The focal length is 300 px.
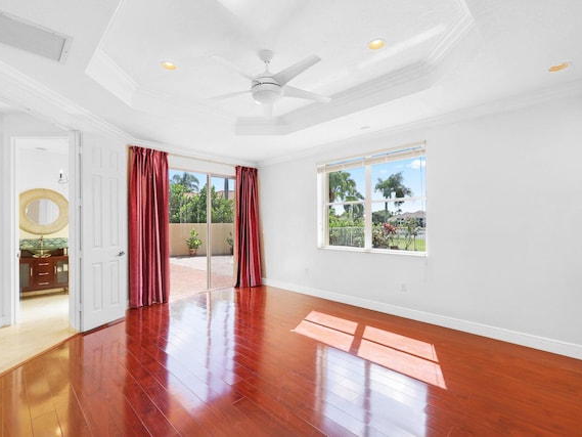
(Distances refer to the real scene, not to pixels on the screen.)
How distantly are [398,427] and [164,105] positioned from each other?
12.7 feet

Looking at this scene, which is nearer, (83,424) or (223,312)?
(83,424)

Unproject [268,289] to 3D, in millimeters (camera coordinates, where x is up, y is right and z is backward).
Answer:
(-1386, -451, -5905)

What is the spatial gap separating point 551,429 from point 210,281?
4943 mm

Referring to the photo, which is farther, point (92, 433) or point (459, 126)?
point (459, 126)

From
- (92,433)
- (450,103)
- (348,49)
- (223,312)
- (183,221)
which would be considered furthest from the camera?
(183,221)

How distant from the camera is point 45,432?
1848 millimetres

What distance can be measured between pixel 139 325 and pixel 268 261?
295cm

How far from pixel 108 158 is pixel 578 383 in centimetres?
541

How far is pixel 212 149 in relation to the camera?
5.27m

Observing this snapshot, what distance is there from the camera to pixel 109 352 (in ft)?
9.79

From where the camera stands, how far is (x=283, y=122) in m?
4.43

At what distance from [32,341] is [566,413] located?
488cm

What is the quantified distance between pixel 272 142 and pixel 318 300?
2.72 meters

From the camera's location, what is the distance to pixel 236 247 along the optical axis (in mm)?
6045

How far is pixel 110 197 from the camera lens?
3944 mm

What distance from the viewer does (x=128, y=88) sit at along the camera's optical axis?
322 centimetres

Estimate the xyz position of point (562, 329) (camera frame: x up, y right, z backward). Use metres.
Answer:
(-1.10, 2.69, -3.10)

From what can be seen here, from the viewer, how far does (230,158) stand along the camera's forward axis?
588 centimetres

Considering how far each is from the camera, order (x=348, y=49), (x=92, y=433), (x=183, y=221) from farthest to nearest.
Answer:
(x=183, y=221) → (x=348, y=49) → (x=92, y=433)

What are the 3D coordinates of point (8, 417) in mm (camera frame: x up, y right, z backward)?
(-1351, -1924, -1981)

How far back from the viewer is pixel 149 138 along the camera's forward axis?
4.55m

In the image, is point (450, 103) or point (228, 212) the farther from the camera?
point (228, 212)
